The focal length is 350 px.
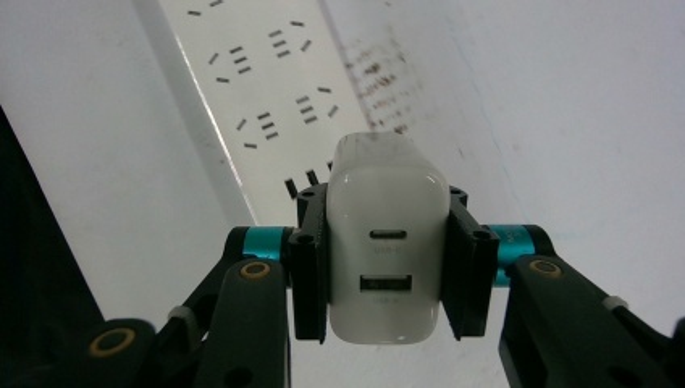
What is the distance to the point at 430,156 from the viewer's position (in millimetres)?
243

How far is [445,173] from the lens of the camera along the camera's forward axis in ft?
0.801

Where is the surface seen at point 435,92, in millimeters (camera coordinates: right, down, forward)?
(64, -69, 240)

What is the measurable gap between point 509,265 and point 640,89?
0.256 m

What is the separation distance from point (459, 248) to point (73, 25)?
0.281 metres

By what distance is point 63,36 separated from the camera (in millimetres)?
231

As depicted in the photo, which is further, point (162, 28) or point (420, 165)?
point (162, 28)

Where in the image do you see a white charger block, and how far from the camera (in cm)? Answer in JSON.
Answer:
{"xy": [388, 249], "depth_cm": 8.8}

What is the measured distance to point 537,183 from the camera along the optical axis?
0.808ft

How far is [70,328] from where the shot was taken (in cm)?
24.4

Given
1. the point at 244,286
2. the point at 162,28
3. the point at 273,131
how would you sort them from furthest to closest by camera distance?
the point at 162,28
the point at 273,131
the point at 244,286

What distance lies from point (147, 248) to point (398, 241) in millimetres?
216

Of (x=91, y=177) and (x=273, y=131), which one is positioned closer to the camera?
(x=273, y=131)

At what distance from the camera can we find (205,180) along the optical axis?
0.240m

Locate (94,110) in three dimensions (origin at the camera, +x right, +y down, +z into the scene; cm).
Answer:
(-16.7, -5.6, 23.5)

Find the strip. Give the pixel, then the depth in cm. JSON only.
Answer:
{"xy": [260, 97], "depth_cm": 20.9}

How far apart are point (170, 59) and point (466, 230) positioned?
231mm

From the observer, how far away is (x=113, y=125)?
0.236m

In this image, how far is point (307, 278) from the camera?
80mm
